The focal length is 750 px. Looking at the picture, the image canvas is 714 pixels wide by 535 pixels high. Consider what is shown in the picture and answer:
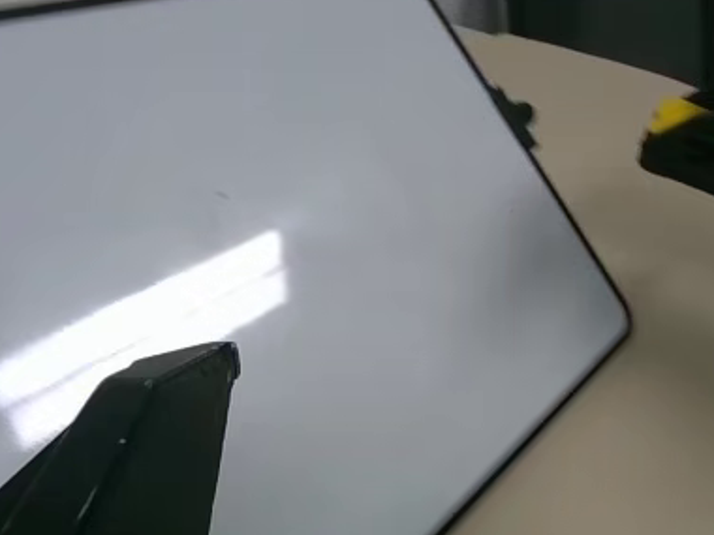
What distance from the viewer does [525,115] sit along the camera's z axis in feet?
1.10

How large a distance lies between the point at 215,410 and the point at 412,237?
0.574ft

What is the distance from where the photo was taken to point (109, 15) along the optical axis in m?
0.24

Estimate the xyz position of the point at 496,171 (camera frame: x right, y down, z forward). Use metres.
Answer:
(0.058, -0.040, 0.306)

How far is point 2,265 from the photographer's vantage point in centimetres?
18.9

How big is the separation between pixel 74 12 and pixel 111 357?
0.11 metres

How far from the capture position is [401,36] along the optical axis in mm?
308

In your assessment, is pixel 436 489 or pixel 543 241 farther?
pixel 543 241

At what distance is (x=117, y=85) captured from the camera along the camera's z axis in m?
0.23

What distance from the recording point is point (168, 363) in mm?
90

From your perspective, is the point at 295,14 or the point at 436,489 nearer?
the point at 436,489

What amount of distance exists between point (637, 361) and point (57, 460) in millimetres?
278

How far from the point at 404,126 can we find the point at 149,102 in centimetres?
9.9

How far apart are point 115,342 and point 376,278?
88 millimetres

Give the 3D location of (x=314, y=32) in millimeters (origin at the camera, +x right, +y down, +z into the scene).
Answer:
(-15, -87, 281)

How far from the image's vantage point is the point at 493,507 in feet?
0.79

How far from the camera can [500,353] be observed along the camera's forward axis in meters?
0.26

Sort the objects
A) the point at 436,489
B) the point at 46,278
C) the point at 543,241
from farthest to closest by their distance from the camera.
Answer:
the point at 543,241 > the point at 436,489 > the point at 46,278

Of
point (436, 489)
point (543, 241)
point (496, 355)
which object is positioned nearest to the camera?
point (436, 489)

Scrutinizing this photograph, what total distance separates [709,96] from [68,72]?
9.42 inches

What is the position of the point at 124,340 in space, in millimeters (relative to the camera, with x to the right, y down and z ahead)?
(-60, 19, 197)

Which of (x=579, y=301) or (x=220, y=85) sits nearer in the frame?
(x=220, y=85)

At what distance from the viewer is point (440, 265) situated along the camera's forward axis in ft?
0.88
